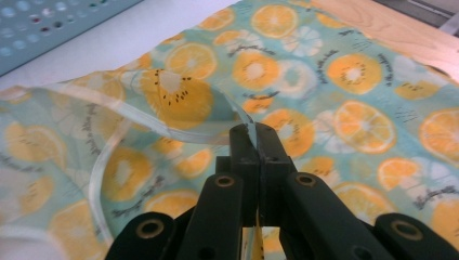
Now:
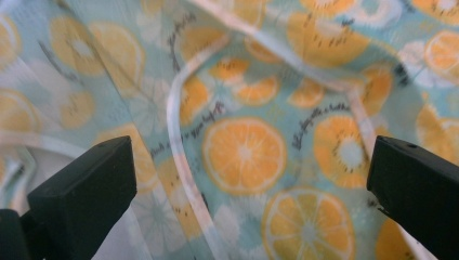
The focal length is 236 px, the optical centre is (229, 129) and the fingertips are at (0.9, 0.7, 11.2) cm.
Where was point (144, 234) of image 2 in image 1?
out of view
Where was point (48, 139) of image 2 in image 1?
[9, 227]
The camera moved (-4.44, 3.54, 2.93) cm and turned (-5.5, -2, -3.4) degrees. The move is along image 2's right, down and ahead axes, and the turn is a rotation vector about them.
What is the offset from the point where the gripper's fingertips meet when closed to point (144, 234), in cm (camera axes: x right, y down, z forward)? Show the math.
Same point in image 1: out of view, so can't triangulate
Depth ≈ 13.3 cm
Right of the camera = (x − centre x) × depth / focal length = (144 − 229) × 13.3 / 236 = -4.8 cm
Down from the camera = (y − centre y) × depth / focal length = (234 − 129) × 13.3 / 236 = 5.9 cm
Offset = (right, down, depth) − fingertips = (-4.8, 5.9, 13.3) − (0.9, 0.7, 11.2) = (-5.7, 5.2, 2.1) cm
Would the fingertips close on that exact spot? no
